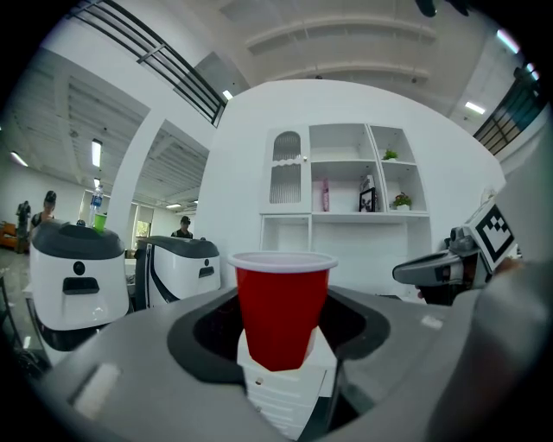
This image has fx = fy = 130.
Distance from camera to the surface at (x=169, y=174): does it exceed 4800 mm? No
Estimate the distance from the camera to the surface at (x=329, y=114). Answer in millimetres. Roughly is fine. Roughly 989 mm.
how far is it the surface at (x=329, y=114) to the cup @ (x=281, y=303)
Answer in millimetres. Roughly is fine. About 1508 mm, straight-line.
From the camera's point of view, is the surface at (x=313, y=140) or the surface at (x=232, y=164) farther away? Farther: the surface at (x=232, y=164)
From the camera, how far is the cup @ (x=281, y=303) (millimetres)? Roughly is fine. 77 mm from the camera.
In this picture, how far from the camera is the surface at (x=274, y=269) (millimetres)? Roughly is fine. 74 mm, roughly.
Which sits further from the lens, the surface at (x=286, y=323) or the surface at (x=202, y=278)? The surface at (x=202, y=278) is farther.
